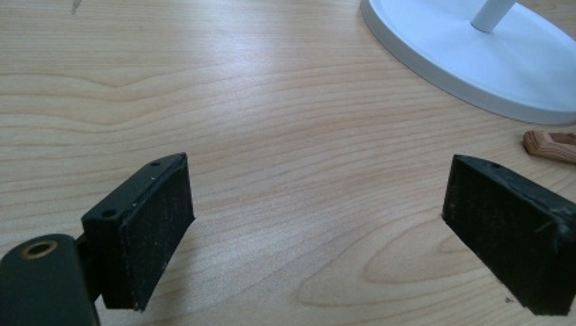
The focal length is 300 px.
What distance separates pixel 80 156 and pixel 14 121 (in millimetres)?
33

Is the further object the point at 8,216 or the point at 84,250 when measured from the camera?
the point at 8,216

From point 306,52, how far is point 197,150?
10.5cm

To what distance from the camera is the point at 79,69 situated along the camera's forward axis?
145 mm

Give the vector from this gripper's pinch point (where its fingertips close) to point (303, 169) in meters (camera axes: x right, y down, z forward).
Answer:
(-0.003, 0.001, 0.025)

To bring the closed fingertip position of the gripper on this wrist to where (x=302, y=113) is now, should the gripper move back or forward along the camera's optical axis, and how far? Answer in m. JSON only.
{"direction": "forward", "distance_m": 0.047}

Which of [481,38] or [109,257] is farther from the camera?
[481,38]

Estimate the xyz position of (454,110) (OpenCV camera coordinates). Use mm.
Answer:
(107, -34, 189)

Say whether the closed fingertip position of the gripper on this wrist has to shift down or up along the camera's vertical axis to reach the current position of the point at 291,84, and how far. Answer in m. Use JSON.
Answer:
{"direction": "up", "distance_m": 0.047}

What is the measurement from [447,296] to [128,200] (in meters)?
0.118

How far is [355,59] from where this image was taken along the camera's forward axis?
0.200 m

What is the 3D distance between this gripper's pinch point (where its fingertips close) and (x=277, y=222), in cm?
2.7

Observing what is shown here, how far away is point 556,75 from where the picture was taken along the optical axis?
23.0 cm

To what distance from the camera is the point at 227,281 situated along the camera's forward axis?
0.102m

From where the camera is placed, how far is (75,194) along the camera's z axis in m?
0.108

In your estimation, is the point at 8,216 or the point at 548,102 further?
the point at 548,102

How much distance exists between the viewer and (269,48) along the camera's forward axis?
0.187 metres

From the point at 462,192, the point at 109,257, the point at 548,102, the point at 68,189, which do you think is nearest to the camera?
the point at 109,257

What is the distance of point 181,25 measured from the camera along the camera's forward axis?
0.601 ft

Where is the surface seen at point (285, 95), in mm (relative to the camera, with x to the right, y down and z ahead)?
(-1, -37, 164)

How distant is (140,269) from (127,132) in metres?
0.082

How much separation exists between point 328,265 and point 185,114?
0.094 meters

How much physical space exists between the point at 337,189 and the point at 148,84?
0.351 feet

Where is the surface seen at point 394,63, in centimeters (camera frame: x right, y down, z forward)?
(7.5, -7.1, 20.8)

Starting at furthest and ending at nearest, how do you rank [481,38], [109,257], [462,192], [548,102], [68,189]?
[481,38] > [548,102] > [68,189] > [462,192] > [109,257]

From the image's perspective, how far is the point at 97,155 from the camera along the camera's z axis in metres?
0.119

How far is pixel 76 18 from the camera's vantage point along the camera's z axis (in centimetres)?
16.7
